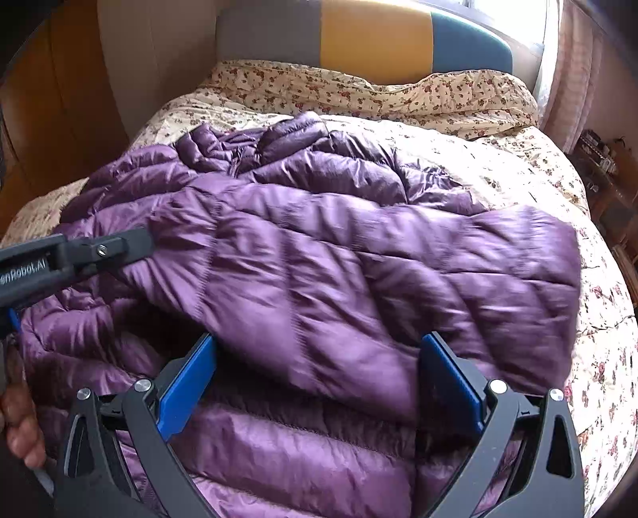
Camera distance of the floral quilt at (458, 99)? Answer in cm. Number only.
58.7

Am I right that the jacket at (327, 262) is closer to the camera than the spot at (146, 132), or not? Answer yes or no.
Yes

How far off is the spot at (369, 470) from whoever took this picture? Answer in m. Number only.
0.081

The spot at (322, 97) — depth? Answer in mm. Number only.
634

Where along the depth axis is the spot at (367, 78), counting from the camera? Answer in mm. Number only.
603

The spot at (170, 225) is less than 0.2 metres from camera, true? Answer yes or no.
Yes

